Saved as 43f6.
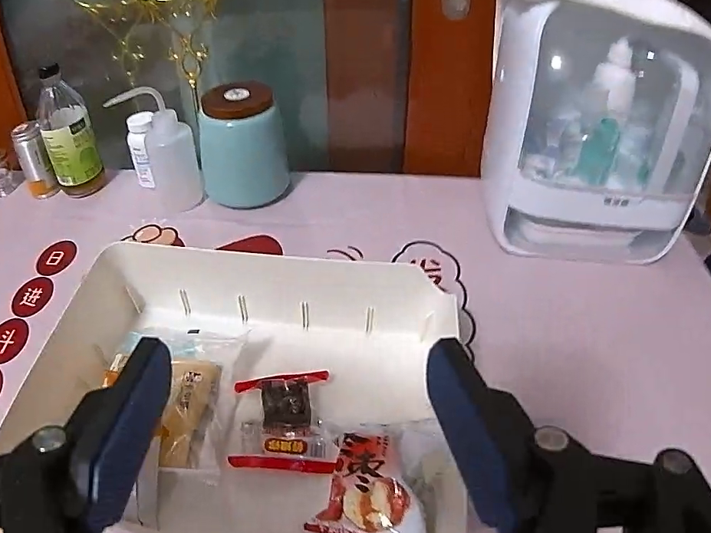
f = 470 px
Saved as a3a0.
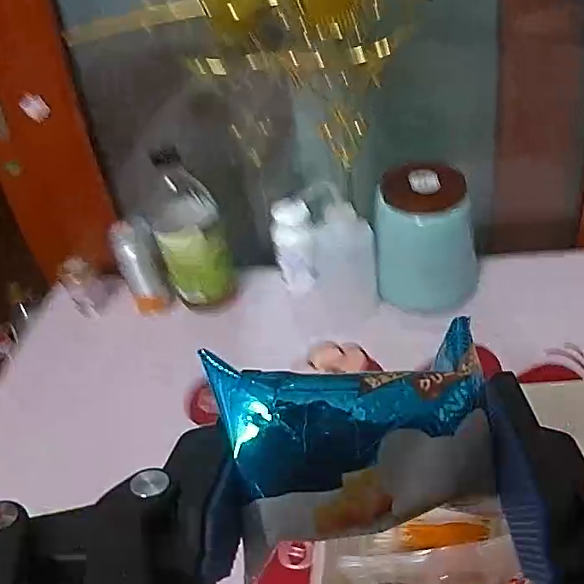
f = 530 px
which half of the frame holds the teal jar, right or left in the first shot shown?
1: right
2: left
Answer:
2
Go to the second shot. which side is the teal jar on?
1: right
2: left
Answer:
1
